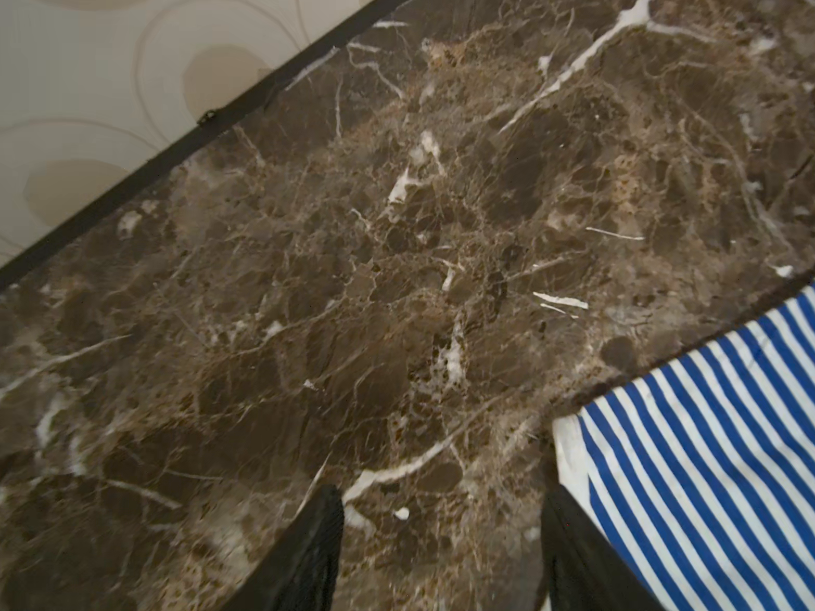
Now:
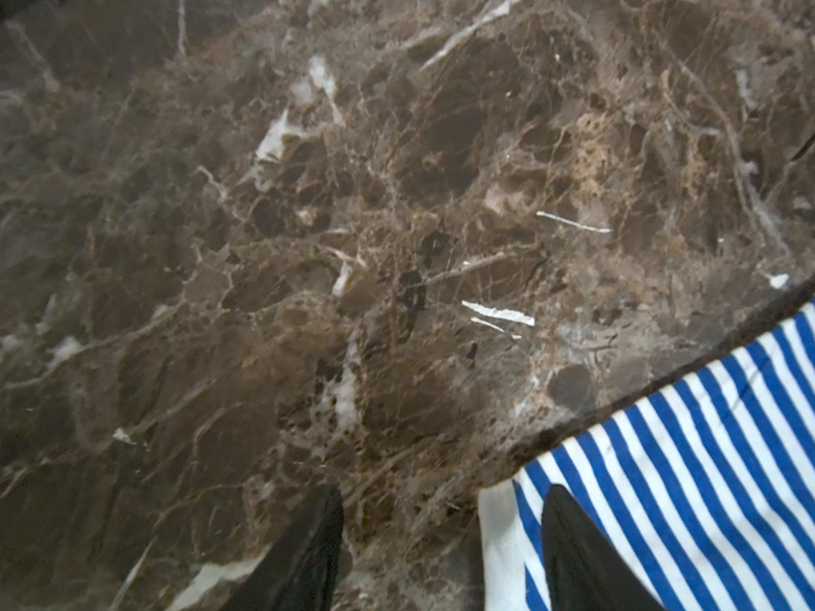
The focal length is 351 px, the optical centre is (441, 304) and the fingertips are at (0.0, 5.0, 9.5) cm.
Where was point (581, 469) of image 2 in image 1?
[628, 410]
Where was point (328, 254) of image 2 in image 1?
[438, 263]
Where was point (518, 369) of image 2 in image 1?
[576, 340]
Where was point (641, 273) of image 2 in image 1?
[669, 268]
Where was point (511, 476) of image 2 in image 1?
[576, 413]
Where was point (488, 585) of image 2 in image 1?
[562, 489]
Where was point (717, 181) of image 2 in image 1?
[728, 197]
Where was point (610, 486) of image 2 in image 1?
[651, 424]
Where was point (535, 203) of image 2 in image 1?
[585, 221]
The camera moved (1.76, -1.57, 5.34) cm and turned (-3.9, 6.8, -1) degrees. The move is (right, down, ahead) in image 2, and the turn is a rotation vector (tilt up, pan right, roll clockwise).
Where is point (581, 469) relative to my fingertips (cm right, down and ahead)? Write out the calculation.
In image 1: (628, 410)
Lens distortion: small
Corrected for the turn = (628, 410) rotated by (3.9, -6.8, 1) degrees = (573, 382)
Disparity in y = 382 - 469 = -87 px
Pixels from centre = 382 - 304 = 78 px
Depth = (focal length × move down - pixels from centre × move ahead) / disparity = (351 × (-1.57) - 78 × 5.34) / (-87) = (-551.07 - 416.52) / (-87) = -967.59 / (-87) = 11.1 cm
Right of the camera ≈ 4.4 cm
Down from the camera ≈ 4.9 cm
From the fingertips = (right, down, depth) - fingertips = (4.4, 4.9, 11.1) - (0.0, 5.0, 9.5) = (4.4, -0.1, 1.6) cm
Would closing now pinch that exact spot? maybe
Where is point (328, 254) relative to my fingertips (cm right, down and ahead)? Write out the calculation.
In image 1: (438, 263)
Lens distortion: small
Corrected for the turn = (438, 263) rotated by (3.9, -6.8, 1) degrees = (397, 238)
Disparity in x = 397 - 328 = 69 px
Pixels from centre = 397 - 441 = -44 px
Depth = (focal length × move right - pixels from centre × move ahead) / disparity = (351 × 1.76 - (-44) × 5.34) / 69 = (617.76 - (-234.96)) / 69 = 852.72 / 69 = 12.4 cm
Right of the camera = (x - centre x) × depth / focal length = (328 - 441) × 12.4 / 351 = -4.0 cm
Down from the camera = (y - centre y) × depth / focal length = (254 - 304) × 12.4 / 351 = -1.8 cm
From the fingertips = (right, down, depth) - fingertips = (-4.0, -1.8, 12.4) - (0.0, 5.0, 9.5) = (-4.0, -6.8, 2.9) cm
Would closing now pinch that exact spot? no
